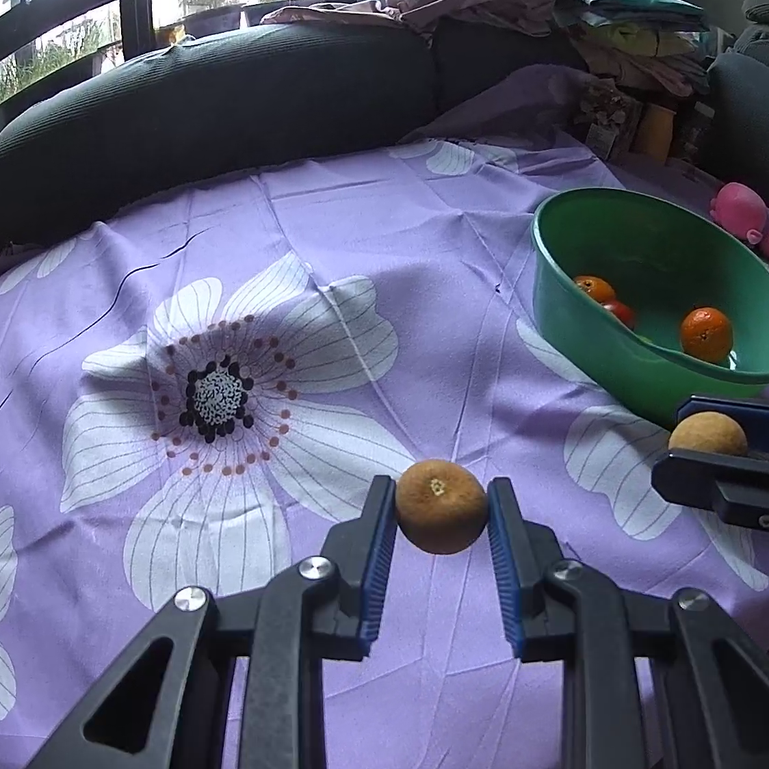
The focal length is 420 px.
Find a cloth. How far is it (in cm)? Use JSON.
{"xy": [367, 287], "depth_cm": 26.8}
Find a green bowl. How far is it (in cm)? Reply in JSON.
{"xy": [668, 263], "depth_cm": 32.2}
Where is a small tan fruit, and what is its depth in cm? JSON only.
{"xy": [709, 432], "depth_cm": 11.0}
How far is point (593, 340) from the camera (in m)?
0.208
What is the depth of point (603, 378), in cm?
21.9
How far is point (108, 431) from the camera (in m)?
0.190
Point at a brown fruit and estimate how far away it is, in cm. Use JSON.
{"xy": [439, 497], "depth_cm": 10.6}
